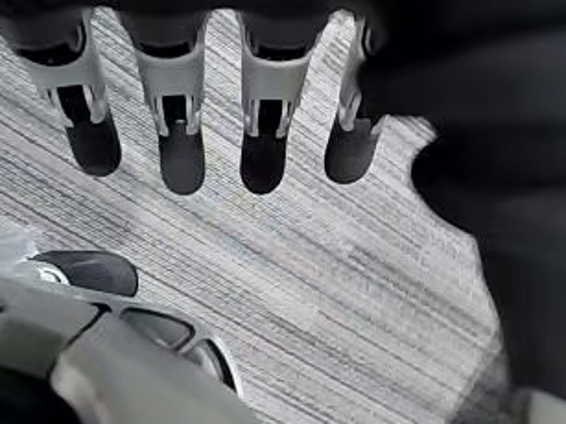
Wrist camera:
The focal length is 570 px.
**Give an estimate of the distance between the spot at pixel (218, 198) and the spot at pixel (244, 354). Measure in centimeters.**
16.2cm

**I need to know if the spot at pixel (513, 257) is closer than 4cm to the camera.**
no

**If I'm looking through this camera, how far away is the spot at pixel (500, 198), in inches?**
2.6in

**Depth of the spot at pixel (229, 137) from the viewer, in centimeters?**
56.7cm

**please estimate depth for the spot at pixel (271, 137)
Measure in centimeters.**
17.6cm

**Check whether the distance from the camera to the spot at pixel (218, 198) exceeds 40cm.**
yes

